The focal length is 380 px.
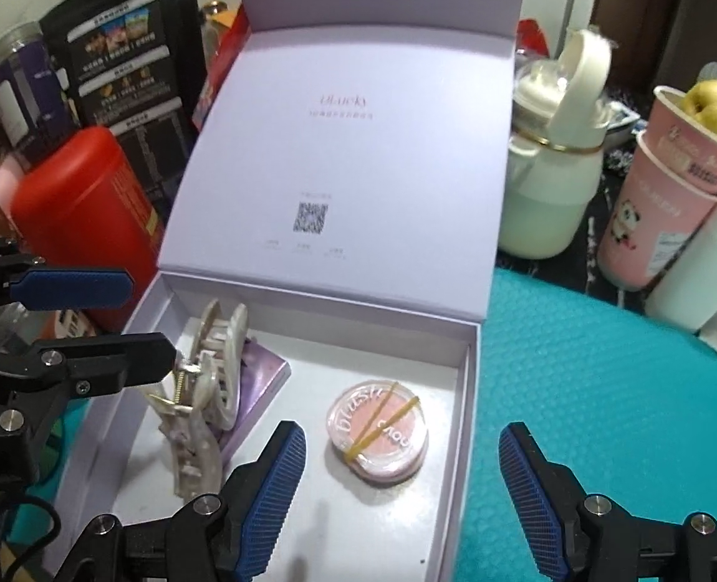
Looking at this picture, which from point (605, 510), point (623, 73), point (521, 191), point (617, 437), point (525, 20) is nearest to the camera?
point (605, 510)

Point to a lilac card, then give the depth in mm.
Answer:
(264, 381), 237 mm

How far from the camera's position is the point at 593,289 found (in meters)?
0.296

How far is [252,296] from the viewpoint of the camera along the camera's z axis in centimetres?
24.4

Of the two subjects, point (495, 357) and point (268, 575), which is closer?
point (268, 575)

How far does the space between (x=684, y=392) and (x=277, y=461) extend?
0.970 feet

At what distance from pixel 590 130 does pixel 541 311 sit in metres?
0.138

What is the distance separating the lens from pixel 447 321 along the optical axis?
0.211m

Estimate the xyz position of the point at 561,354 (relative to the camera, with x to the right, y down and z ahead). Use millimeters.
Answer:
(144, 44, 243)

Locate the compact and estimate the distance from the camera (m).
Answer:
[376, 434], 0.193 m

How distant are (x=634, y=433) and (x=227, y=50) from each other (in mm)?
431

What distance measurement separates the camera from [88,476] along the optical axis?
181 mm

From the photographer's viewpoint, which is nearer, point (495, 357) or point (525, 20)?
point (495, 357)

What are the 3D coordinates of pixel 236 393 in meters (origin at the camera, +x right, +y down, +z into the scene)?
(-0.075, 0.060, 0.218)

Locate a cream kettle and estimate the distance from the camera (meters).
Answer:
(554, 175), 0.236 meters

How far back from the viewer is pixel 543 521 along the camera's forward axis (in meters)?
0.067

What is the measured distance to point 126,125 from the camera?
26.5 centimetres

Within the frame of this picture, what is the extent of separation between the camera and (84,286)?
13.5 cm

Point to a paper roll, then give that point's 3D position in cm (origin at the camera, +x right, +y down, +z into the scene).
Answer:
(716,275), at (27.2, -2.1, 19.9)

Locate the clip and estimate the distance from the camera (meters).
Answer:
(205, 381), 0.181 meters

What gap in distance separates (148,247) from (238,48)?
18.3 cm

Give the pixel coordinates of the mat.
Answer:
(629, 399)

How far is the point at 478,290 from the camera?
207 millimetres
